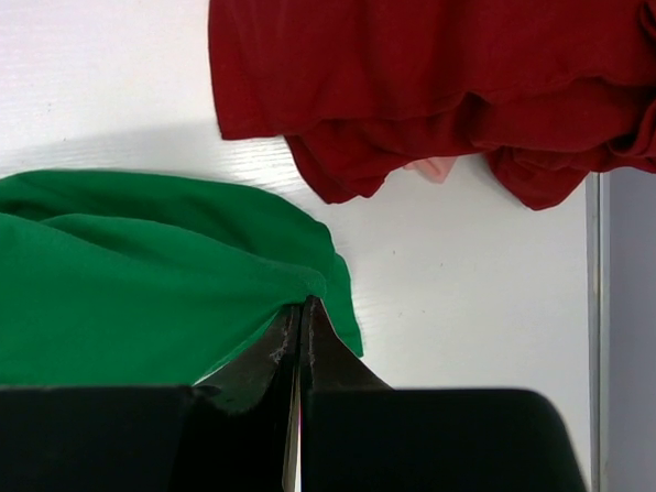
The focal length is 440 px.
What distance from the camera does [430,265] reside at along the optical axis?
1.098 feet

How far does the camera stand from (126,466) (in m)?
0.030

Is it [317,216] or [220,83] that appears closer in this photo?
[220,83]

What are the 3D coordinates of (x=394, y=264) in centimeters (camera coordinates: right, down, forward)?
(5.0, 1.4, 32.6)

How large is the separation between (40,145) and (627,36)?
0.314 meters

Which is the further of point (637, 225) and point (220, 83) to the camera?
point (637, 225)

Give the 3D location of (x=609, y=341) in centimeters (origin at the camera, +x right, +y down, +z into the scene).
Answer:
(27.4, 9.3, 42.3)

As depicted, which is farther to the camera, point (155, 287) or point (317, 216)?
point (317, 216)

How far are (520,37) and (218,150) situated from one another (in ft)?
0.593

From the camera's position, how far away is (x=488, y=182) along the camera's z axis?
1.100 ft

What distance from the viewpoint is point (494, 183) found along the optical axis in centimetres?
33.7

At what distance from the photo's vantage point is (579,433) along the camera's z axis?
409mm

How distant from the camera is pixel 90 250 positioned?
0.233 meters

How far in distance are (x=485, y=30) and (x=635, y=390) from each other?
15.42 inches

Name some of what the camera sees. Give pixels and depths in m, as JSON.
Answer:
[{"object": "green t-shirt", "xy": [132, 281], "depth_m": 0.244}]

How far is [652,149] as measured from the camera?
0.203m

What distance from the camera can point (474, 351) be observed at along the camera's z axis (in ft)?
1.178

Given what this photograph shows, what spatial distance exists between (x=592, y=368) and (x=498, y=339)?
0.136m
